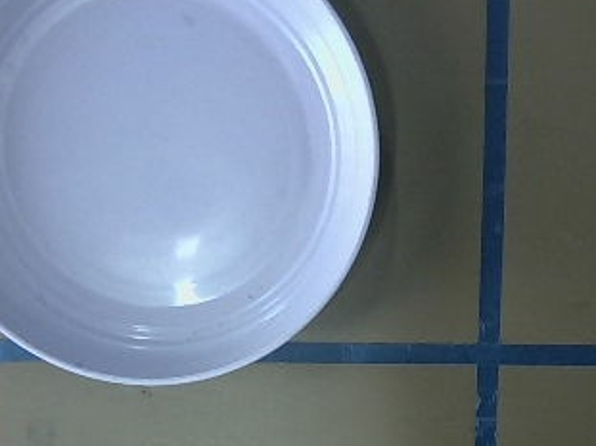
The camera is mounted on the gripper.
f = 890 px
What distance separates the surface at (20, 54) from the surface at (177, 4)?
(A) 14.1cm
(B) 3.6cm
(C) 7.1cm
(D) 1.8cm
(C)
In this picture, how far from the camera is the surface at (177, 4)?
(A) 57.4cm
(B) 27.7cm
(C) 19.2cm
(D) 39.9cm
(D)
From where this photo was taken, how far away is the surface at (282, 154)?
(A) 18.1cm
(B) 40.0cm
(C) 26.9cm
(B)
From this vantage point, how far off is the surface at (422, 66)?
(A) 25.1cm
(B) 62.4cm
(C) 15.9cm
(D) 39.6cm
(D)
